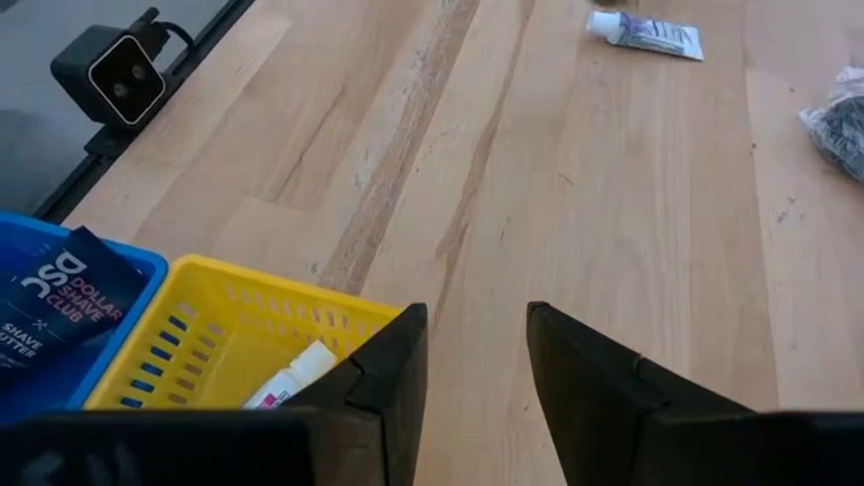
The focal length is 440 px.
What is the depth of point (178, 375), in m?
0.198
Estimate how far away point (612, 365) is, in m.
0.071
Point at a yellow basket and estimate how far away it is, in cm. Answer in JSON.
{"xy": [232, 319], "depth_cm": 21.9}
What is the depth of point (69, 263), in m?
0.183
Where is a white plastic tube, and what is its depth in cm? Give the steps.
Location: (667, 38)
Edges: (588, 22), (699, 43)
Size in the image = √((699 - 588)² + (43 - 22)²) = 113 px
Actual size ≈ 9.9 cm
Distance = focal length × actual size / size in the image = 440 × 9.9 / 113 = 38.5 cm
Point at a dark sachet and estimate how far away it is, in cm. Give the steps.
Location: (68, 301)
Edges: (27, 272), (86, 340)
Size in the image = √((86 - 27)² + (340 - 272)²) = 90 px
Actual size ≈ 3.8 cm
Distance = focal length × actual size / size in the image = 440 × 3.8 / 90 = 18.6 cm
